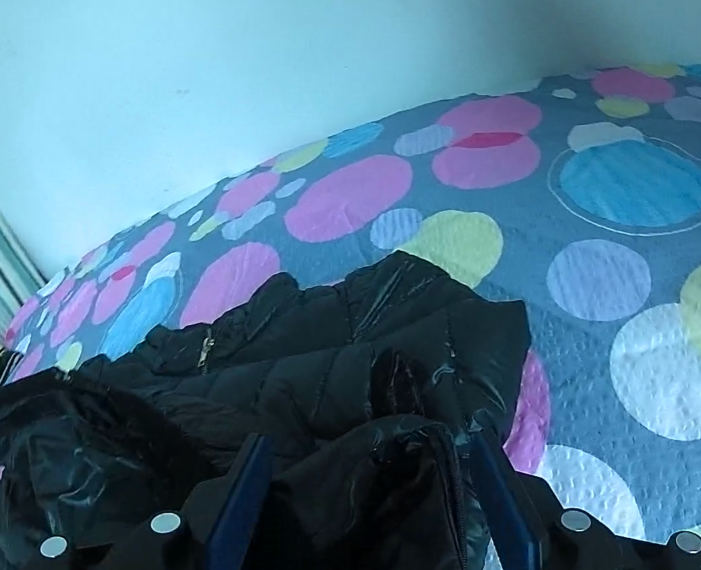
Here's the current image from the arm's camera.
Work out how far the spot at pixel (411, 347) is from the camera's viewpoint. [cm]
roughly 21.2 cm
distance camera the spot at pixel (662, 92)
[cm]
roughly 38.1 cm
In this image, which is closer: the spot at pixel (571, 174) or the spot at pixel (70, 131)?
the spot at pixel (571, 174)
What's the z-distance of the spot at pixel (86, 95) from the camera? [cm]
roughly 64.2 cm
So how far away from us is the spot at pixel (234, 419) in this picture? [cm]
roughly 21.1 cm
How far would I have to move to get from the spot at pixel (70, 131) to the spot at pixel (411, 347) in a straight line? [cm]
roughly 89.1 cm
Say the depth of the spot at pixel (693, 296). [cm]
roughly 19.3 cm
